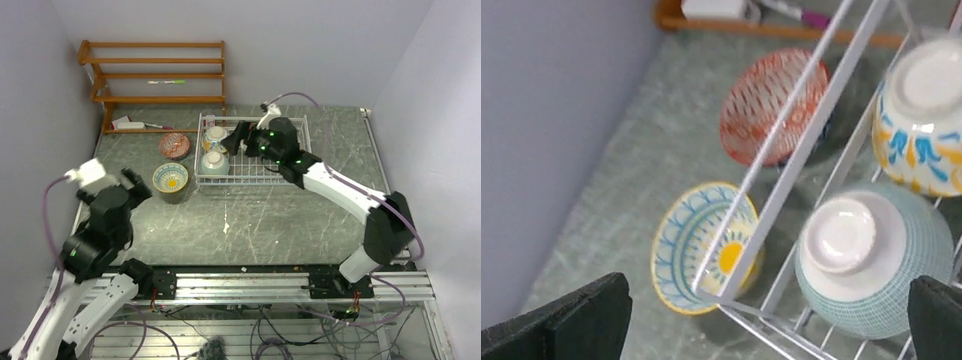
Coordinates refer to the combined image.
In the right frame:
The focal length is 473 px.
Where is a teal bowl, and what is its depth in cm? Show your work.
Location: (874, 261)
Endpoints: (822, 317), (922, 197)
Size in pixels = sqrt((922 - 822)**2 + (317 - 197)**2) = 156 px
Actual size ~ 10.3 cm
Distance = focal length * actual size / size in pixels = 473 * 10.3 / 156 = 31.2 cm
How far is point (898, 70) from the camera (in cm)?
31.4
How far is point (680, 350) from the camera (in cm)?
46.8
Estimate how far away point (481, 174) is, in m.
0.578
